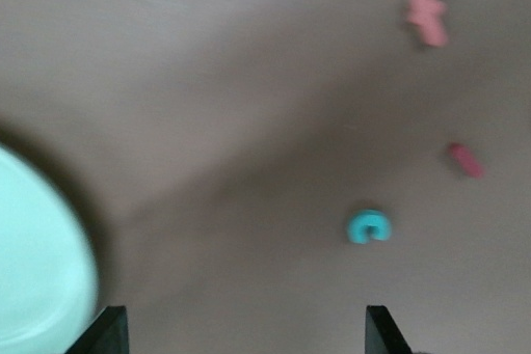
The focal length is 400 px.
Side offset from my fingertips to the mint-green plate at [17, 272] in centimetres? 15.8 cm to the left
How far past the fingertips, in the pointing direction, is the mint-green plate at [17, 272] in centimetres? 9.7 cm
